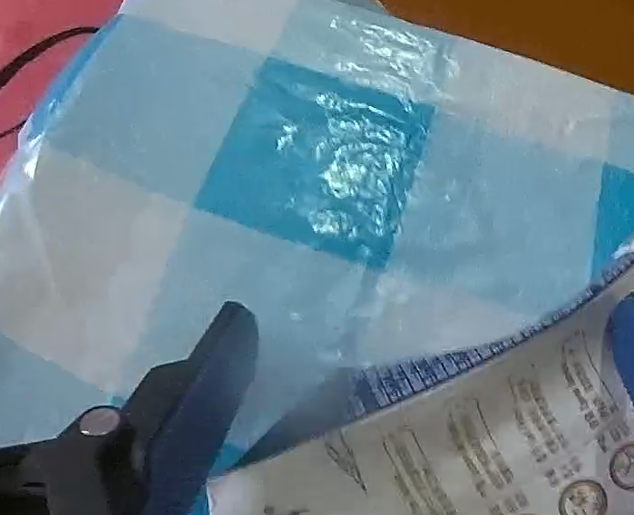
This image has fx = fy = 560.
From the viewpoint of this photo, point [406, 259] is 0.15 m away.
Point [406, 259] and point [48, 144] are 0.12 m apart.
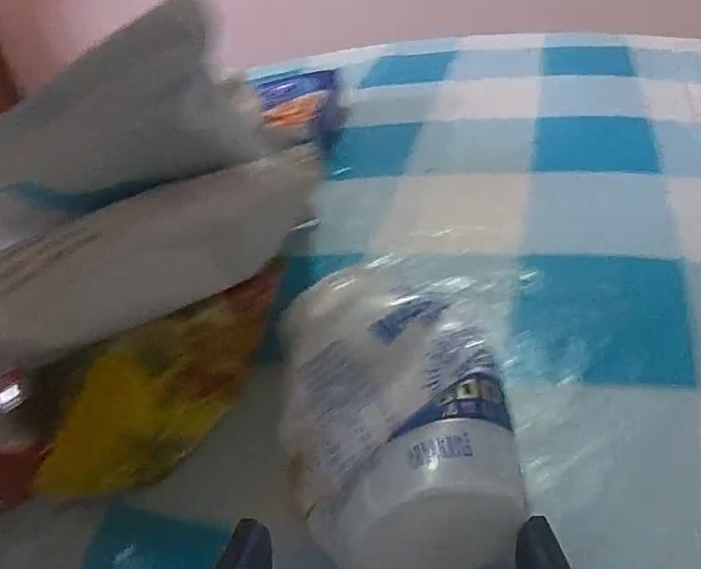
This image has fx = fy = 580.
From the viewpoint of this photo, point [191, 323] is 0.17 m away.
Point [142, 526] and point [696, 42] are 0.42 m apart.
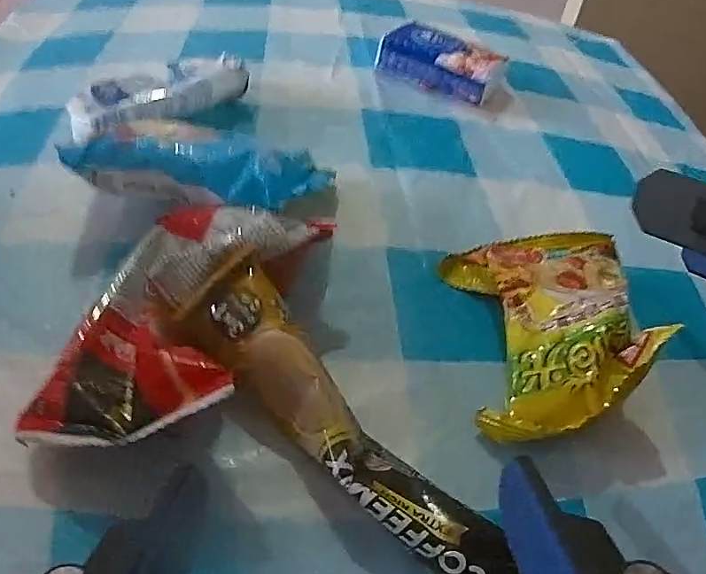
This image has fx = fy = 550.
From the viewpoint of this photo, point [492, 552] is 0.13 m away.
Point [151, 419] and point [40, 196] are 0.15 m apart.
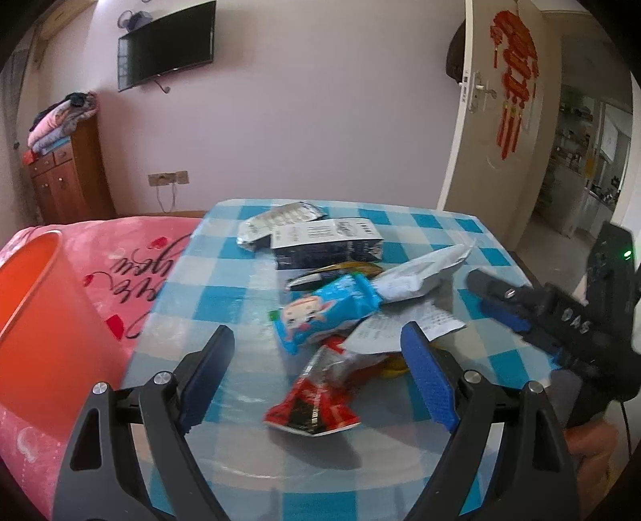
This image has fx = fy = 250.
From the viewpoint of this photo, point [259, 357] is 0.22 m away.
Point [321, 130] and point [259, 357] are 1.32 m apart.
